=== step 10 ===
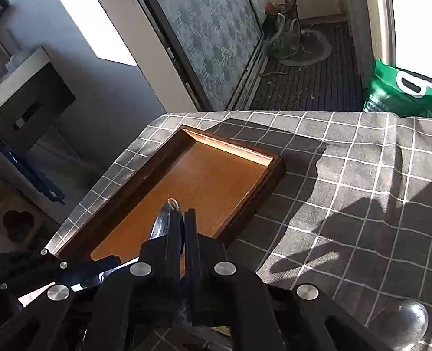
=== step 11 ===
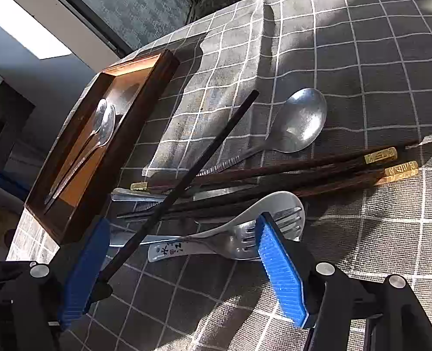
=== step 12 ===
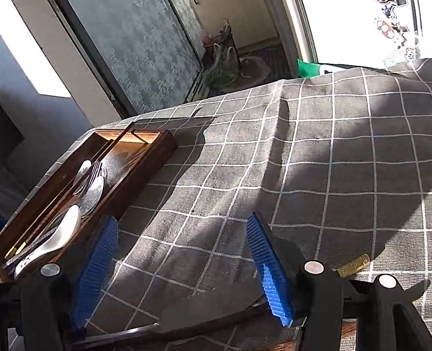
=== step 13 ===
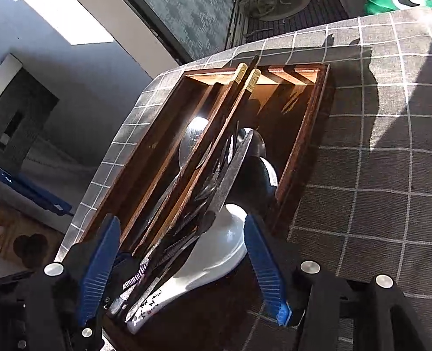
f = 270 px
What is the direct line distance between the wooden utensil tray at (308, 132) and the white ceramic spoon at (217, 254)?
4.0 inches
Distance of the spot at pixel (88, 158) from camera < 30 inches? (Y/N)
N
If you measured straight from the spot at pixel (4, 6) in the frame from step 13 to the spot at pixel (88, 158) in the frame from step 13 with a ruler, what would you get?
31.2 inches
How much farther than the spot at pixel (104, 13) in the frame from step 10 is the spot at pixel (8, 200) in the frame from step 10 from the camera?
16.9 inches
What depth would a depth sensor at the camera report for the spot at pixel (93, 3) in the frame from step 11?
30.5 inches
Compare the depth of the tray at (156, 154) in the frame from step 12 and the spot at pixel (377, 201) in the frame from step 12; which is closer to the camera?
The spot at pixel (377, 201) in the frame from step 12
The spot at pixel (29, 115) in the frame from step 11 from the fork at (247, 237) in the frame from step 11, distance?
46.2 inches
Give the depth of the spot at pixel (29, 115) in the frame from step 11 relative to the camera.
37.0 inches
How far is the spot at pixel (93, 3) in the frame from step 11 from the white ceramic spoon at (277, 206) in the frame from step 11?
40.5 inches
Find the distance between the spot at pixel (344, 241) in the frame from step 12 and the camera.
6.6 inches
